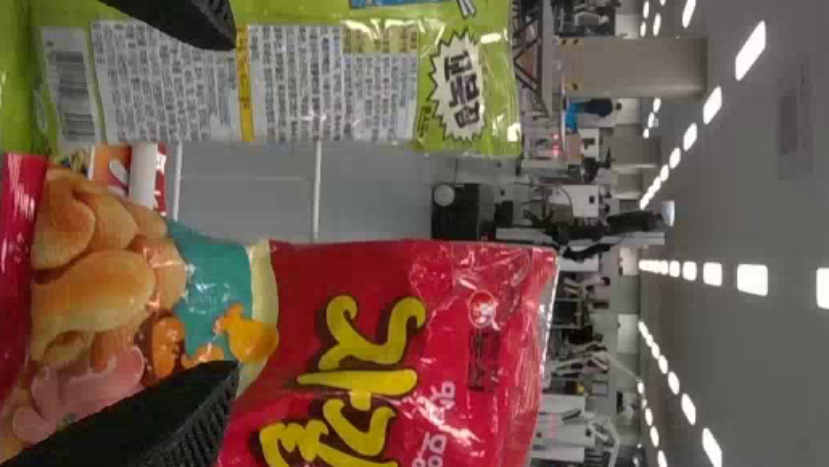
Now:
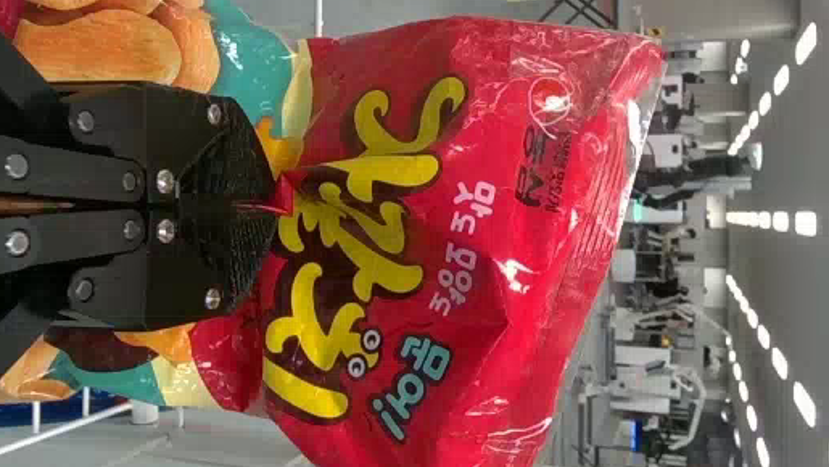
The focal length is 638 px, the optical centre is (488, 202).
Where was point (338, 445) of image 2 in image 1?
out of view
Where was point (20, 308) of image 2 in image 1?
on the gripper
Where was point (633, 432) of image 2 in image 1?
out of view
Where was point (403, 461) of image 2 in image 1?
out of view
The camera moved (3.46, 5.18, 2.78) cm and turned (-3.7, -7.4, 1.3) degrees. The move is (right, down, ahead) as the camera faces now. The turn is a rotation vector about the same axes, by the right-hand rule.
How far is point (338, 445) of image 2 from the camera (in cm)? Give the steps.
Same point in image 1: out of view, so can't triangulate
Estimated depth ≈ 17.3 cm
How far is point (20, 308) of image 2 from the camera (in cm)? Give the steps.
Same point in image 1: it moves with the camera, so can't triangulate
Estimated depth ≈ 10.8 cm
